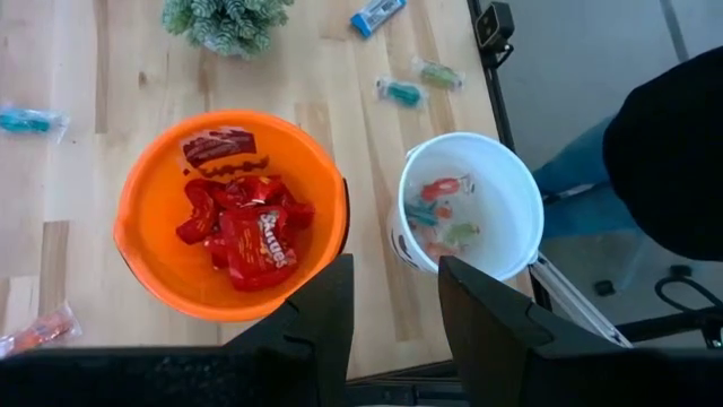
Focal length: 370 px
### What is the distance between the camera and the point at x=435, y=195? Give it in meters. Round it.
0.42m.

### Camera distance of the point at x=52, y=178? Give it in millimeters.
379mm.

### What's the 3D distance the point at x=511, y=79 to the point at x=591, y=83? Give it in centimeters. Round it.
42cm.

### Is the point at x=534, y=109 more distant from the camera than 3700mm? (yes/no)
No.

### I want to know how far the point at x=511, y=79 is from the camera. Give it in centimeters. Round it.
156cm.

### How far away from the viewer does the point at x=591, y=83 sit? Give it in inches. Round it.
65in.

